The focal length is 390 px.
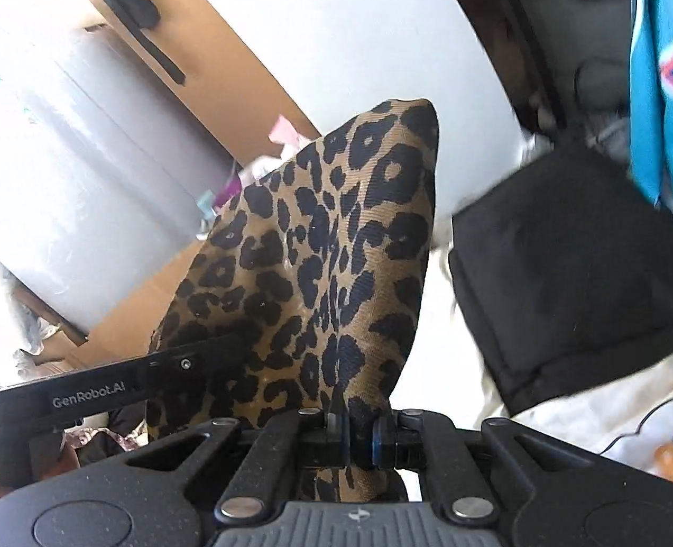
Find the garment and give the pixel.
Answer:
(323, 270)

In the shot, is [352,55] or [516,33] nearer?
[352,55]

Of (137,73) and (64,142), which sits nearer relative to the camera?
(64,142)

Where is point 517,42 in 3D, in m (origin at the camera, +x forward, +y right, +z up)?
(0.565, 0.310, 0.418)

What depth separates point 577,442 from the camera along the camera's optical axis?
27.9cm

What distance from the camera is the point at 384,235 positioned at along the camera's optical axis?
0.108 meters

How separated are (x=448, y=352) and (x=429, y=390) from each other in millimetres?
49

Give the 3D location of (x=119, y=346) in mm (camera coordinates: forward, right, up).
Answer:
(816, -509, -160)

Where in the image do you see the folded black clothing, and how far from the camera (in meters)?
[577, 291], 0.332 meters

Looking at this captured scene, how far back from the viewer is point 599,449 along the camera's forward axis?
26.1cm

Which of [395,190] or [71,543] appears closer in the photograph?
[71,543]

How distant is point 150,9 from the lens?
56.6cm

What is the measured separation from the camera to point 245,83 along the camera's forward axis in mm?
694

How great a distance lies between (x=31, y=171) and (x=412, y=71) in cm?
68.3

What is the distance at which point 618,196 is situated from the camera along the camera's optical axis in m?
0.363

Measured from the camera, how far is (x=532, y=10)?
1.600ft

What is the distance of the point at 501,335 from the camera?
37.1 centimetres

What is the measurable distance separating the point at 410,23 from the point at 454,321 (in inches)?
13.78

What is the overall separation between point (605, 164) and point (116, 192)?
75.0 cm
